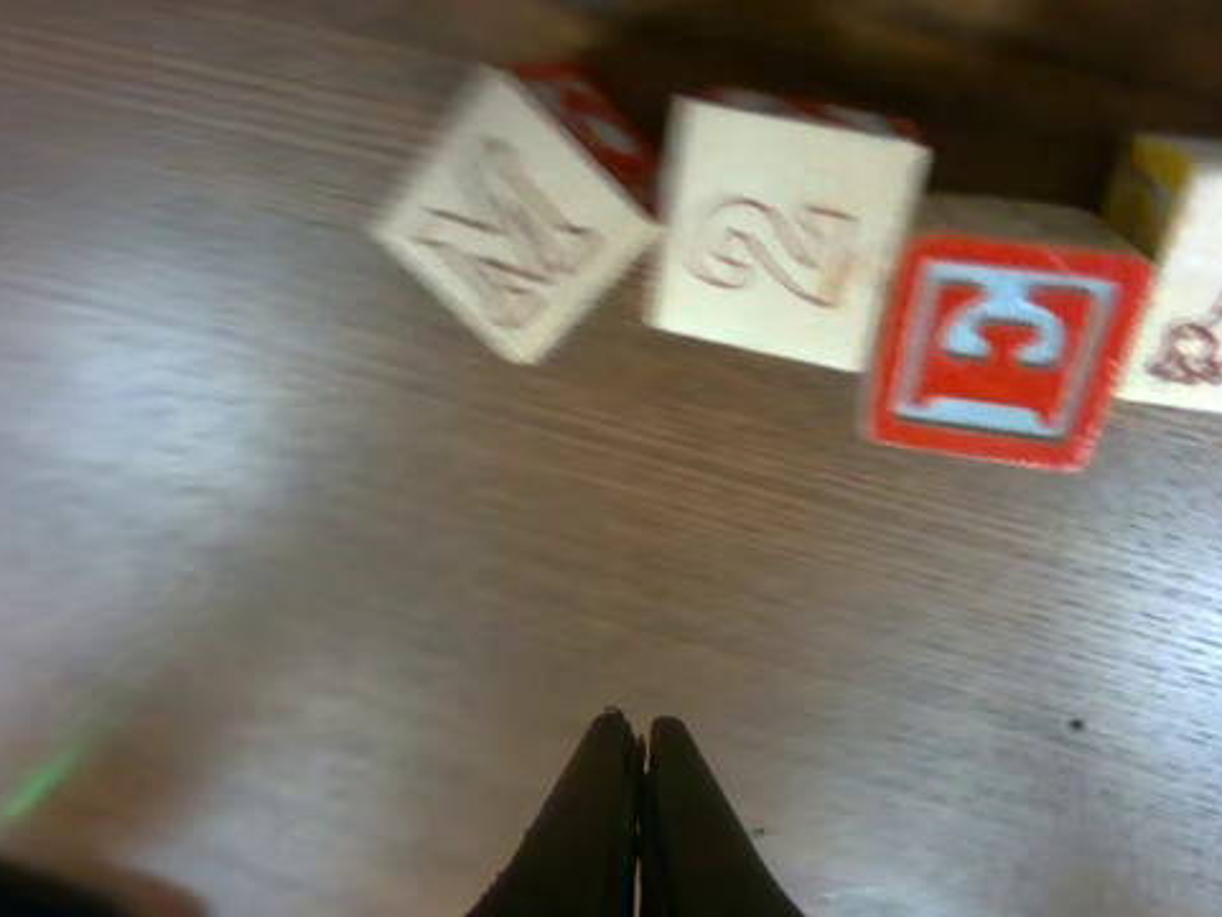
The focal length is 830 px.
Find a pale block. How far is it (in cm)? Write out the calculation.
Pixel: (790, 192)
Edges: (662, 216), (893, 257)
Apparent span = sqrt((893 - 662)**2 + (257 - 216)**2) = 235 px
True span ~ 3.0 cm
Depth = focal length * true span / apparent span = 830 * 3.0 / 235 = 10.6 cm
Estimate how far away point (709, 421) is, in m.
0.15
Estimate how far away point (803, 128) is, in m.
0.10
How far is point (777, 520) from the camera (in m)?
0.16
